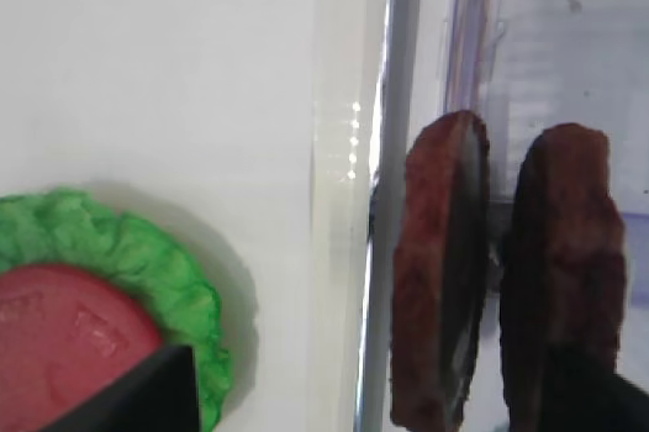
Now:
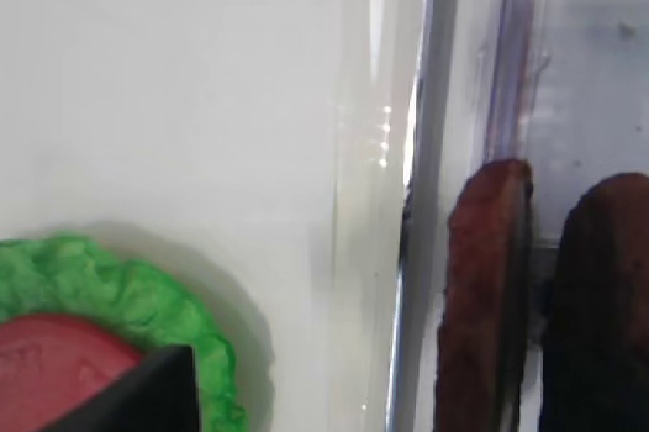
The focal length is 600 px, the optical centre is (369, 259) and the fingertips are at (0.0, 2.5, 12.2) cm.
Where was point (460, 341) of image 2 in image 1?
[411, 259]
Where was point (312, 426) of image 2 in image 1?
[294, 371]
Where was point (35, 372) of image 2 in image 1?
[36, 318]
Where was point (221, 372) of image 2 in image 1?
[208, 316]
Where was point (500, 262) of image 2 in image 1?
[446, 192]
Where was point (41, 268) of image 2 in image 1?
[41, 222]
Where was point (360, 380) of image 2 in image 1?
[337, 329]
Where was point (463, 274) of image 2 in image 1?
[415, 203]
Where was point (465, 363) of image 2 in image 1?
[415, 279]
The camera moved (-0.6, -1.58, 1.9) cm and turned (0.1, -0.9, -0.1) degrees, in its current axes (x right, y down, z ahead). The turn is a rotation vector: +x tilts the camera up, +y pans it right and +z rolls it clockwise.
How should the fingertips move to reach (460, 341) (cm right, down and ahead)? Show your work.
Match in image 1: (411, 259)
Lens distortion: small
With the camera's turn undone = (411, 259) rotated by (-0.1, 0.9, 0.1) degrees = (420, 260)
Disparity in y = 260 - 341 = -81 px
Pixels from centre = 260 - 259 = 1 px
Depth = (focal length * move down - pixels from centre * move ahead) / disparity = (600 * (-1.58) - 1 * 1.9) / (-81) = (-948 - 1.9) / (-81) = -949.9 / (-81) = 11.7 cm
Right of the camera = (x - centre x) * depth / focal length = (460 - 369) * 11.7 / 600 = 1.8 cm
Down from the camera = (y - centre y) * depth / focal length = (341 - 259) * 11.7 / 600 = 1.6 cm
Offset = (right, down, depth) - fingertips = (1.8, 1.6, 11.7) - (0.0, 2.5, 12.2) = (1.8, -0.9, -0.5) cm
Would the fingertips close on that exact spot? maybe
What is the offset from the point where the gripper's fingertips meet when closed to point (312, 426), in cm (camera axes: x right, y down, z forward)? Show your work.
Match in image 1: (294, 371)
Lens distortion: small
With the camera's turn undone = (294, 371) rotated by (-0.1, 0.9, 0.1) degrees = (303, 372)
Disparity in y = 372 - 426 = -54 px
Pixels from centre = 372 - 259 = 113 px
Depth = (focal length * move down - pixels from centre * move ahead) / disparity = (600 * (-1.58) - 113 * 1.9) / (-54) = (-948 - 214.7) / (-54) = -1162.7 / (-54) = 21.5 cm
Right of the camera = (x - centre x) * depth / focal length = (312 - 369) * 21.5 / 600 = -2.0 cm
Down from the camera = (y - centre y) * depth / focal length = (426 - 259) * 21.5 / 600 = 6.0 cm
Offset = (right, down, depth) - fingertips = (-2.0, 6.0, 21.5) - (0.0, 2.5, 12.2) = (-2.0, 3.5, 9.3) cm
Would the fingertips close on that exact spot? no
